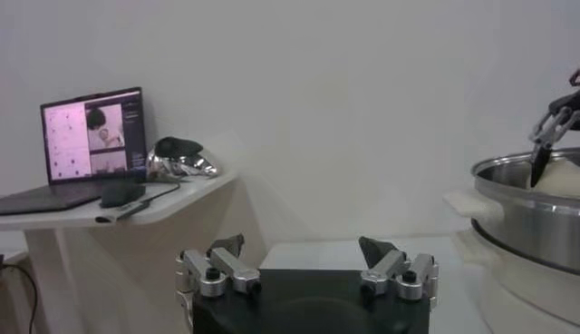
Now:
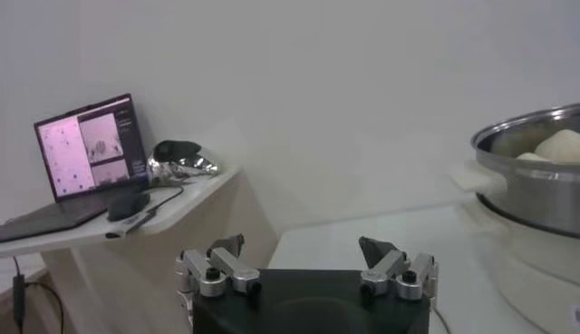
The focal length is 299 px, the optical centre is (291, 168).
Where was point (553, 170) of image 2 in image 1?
[551, 202]
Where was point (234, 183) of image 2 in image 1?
[230, 188]
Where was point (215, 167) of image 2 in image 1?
[214, 169]
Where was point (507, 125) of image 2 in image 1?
[507, 160]
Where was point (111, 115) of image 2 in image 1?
[118, 106]
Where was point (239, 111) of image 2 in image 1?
[246, 117]
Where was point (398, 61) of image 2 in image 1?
[406, 87]
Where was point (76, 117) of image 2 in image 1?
[83, 104]
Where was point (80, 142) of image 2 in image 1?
[83, 129]
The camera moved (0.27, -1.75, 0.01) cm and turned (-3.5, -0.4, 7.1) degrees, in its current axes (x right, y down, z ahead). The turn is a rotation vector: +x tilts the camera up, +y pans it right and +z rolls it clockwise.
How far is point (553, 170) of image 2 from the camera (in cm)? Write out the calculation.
In image 1: (551, 202)
Lens distortion: small
Corrected for the turn = (551, 202) rotated by (3.5, 0.4, -7.1) degrees = (555, 151)
Parallax in y = 151 - 170 = -19 px
Pixels from centre = 151 - 168 = -17 px
Depth = (focal length * move down - pixels from centre * move ahead) / parallax = (299 * (-1.75) - (-17) * 0.01) / (-19) = (-523.25 - (-0.17)) / (-19) = -523.08 / (-19) = 27.5 cm
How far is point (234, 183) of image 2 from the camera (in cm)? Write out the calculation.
In image 1: (230, 188)
Lens distortion: small
Corrected for the turn = (230, 188) rotated by (3.5, 0.4, -7.1) degrees = (234, 177)
Parallax in y = 177 - 183 = -6 px, too small to triangulate
Depth by eye: about 82.4 cm
